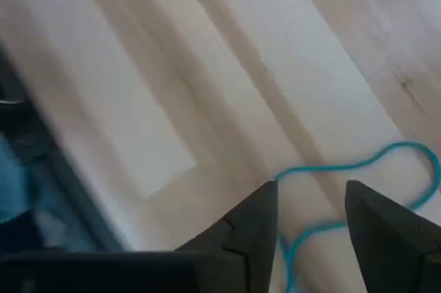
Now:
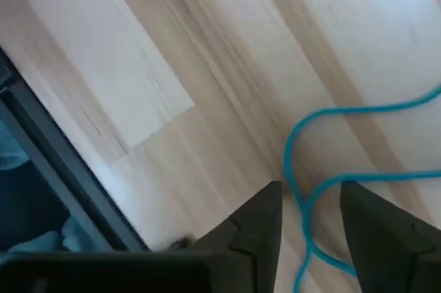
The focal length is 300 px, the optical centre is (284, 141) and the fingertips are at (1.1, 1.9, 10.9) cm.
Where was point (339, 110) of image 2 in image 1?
[308, 168]
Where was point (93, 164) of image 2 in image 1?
[111, 213]
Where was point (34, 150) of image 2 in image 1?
[62, 200]
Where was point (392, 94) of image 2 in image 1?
[347, 156]
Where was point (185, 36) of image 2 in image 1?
[193, 113]
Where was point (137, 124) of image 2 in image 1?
[152, 178]
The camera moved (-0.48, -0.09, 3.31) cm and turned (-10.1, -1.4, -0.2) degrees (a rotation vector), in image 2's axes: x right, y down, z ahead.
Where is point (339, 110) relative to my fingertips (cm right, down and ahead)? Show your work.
Same point in image 1: (308, 168)
Lens distortion: small
Corrected for the turn = (308, 168) rotated by (10.1, 1.4, 0.2) degrees = (315, 115)
Shift in x = 315 - 339 = -24 px
Pixels from centre = 315 - 284 = 31 px
Depth = (focal length * move right - pixels from centre * move ahead) / shift = (300 * (-0.48) - 31 * 3.31) / (-24) = (-144 - 102.61) / (-24) = -246.61 / (-24) = 10.3 cm
Right of the camera = (x - centre x) * depth / focal length = (339 - 284) * 10.3 / 300 = 1.9 cm
Down from the camera = (y - centre y) * depth / focal length = (110 - 141) * 10.3 / 300 = -1.1 cm
Offset = (right, down, depth) - fingertips = (1.9, -1.1, 10.3) - (1.1, 1.9, 10.9) = (0.8, -3.0, -0.6) cm
Is that point where the fingertips would close? no
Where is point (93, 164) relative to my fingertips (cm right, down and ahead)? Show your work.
Same point in image 1: (111, 213)
Lens distortion: small
Corrected for the turn = (111, 213) rotated by (10.1, 1.4, 0.2) degrees = (125, 158)
Shift in x = 125 - 93 = 32 px
Pixels from centre = 125 - 284 = -159 px
Depth = (focal length * move right - pixels from centre * move ahead) / shift = (300 * (-0.48) - (-159) * 3.31) / 32 = (-144 - (-526.29)) / 32 = 382.29 / 32 = 11.9 cm
Right of the camera = (x - centre x) * depth / focal length = (93 - 284) * 11.9 / 300 = -7.6 cm
Down from the camera = (y - centre y) * depth / focal length = (164 - 141) * 11.9 / 300 = 0.9 cm
Offset = (right, down, depth) - fingertips = (-7.6, 0.9, 11.9) - (1.1, 1.9, 10.9) = (-8.7, -1.0, 1.0) cm
Is that point where the fingertips would close? no
